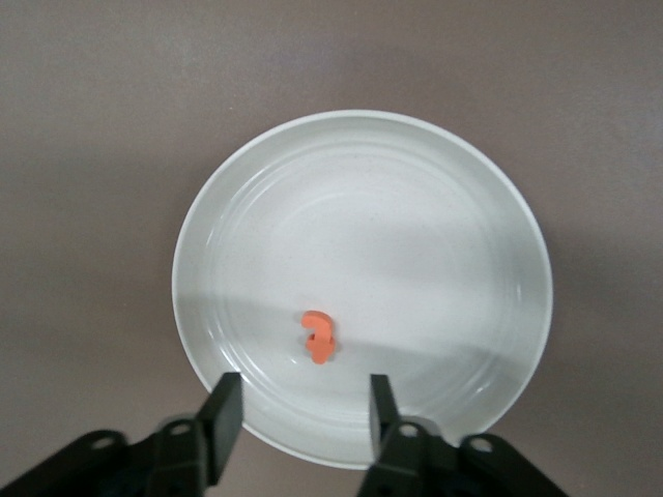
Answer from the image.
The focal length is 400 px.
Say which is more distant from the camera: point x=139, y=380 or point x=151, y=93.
point x=139, y=380
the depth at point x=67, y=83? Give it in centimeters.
22.7 cm
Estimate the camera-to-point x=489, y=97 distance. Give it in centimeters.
20.2 cm
